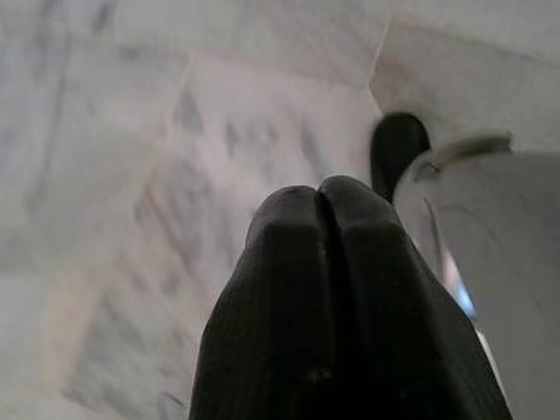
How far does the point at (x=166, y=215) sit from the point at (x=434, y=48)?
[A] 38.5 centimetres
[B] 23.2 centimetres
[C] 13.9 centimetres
A
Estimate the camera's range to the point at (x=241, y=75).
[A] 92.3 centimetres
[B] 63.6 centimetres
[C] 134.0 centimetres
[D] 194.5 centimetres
B
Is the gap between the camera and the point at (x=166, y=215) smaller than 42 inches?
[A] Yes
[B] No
A
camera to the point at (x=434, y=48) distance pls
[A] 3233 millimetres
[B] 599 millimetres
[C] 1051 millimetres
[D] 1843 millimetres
B
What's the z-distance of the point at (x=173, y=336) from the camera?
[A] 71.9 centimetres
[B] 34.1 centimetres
A
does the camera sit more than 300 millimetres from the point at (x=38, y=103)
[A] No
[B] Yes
B
